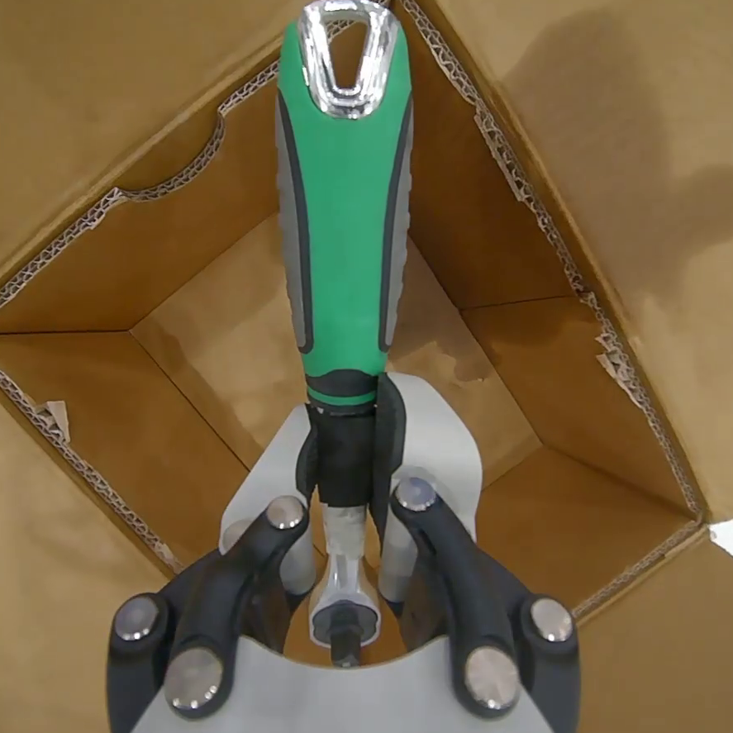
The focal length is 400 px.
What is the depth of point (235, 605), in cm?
6.7
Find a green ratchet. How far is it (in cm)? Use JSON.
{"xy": [343, 140], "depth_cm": 7.5}
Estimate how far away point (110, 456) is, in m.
0.189
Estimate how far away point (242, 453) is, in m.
0.327
